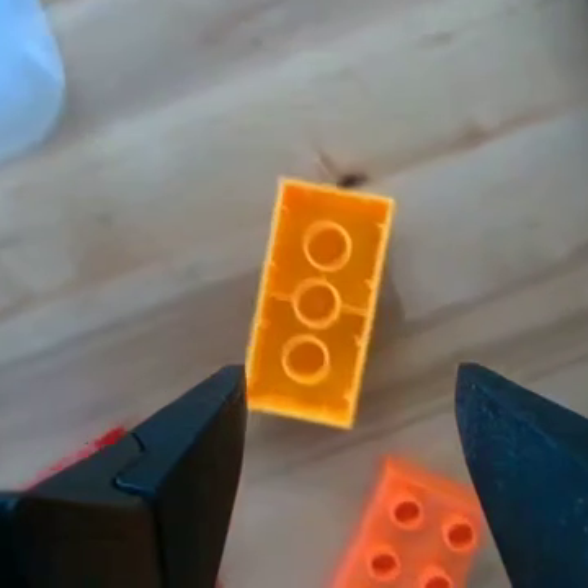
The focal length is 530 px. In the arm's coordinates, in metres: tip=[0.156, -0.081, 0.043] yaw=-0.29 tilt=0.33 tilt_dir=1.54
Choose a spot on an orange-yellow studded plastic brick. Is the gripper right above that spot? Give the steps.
Orange-yellow studded plastic brick: at (319, 304)
Spot straight below the gripper: (359, 357)
Error right in the image ≈ -0.012 m
Error up in the image ≈ 0.015 m
Image right, in the arm's axes = (cos(yaw), sin(yaw)) = (cos(-0.29), sin(-0.29)) = (0.958, -0.286)
Image up, in the arm's axes = (-sin(yaw), cos(yaw)) = (0.286, 0.958)
Move = error right × image right + error up × image up = -0.012 × (0.958, -0.286) + 0.015 × (0.286, 0.958) = (-0.007, 0.018) m
Target = tip + move = (0.156, -0.081) + (-0.007, 0.018) = (0.149, -0.063) m
Length of the move = √((-0.007)² + 0.018²) = 0.019 m
Lined up (within 0.02 m)? 0.019 < 0.02, so yes
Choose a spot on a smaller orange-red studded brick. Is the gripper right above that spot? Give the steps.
Smaller orange-red studded brick: at (412, 520)
Spot straight below the gripper: (359, 357)
Error right in the image ≈ 0.015 m
Error up in the image ≈ -0.047 m
Image right, in the arm's axes = (cos(yaw), sin(yaw)) = (cos(-0.29), sin(-0.29)) = (0.958, -0.286)
Image up, in the arm's axes = (-sin(yaw), cos(yaw)) = (0.286, 0.958)
Move = error right × image right + error up × image up = 0.015 × (0.958, -0.286) + (-0.047) × (0.286, 0.958) = (0.001, -0.049) m
Target = tip + move = (0.156, -0.081) + (0.001, -0.049) = (0.157, -0.130) m
Length of the move = √(0.001² + (-0.049)²) = 0.049 m
Lined up (within 0.02 m)? 0.049 ≥ 0.02, so no
